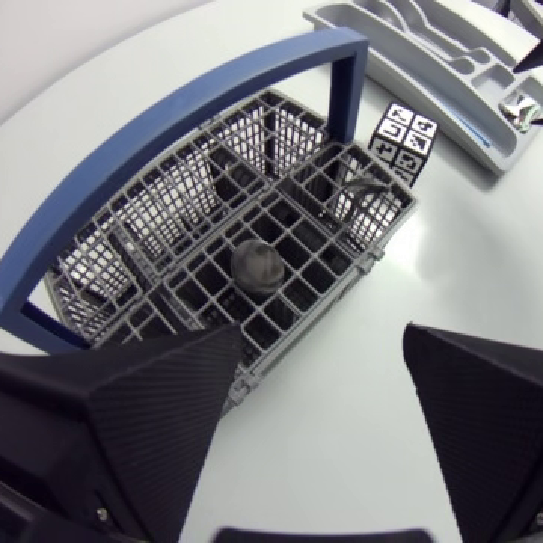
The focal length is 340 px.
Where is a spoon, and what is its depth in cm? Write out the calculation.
Pixel: (257, 267)
Edge pixels: (240, 246), (273, 292)
Apparent size = √((273 − 240)² + (292 − 246)²) = 57 px
Real size ≈ 3.0 cm
Distance = focal length × real size / apparent size = 340 × 3.0 / 57 = 17.9 cm
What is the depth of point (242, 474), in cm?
23.5
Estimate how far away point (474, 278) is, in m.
0.332
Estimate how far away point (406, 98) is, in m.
0.410
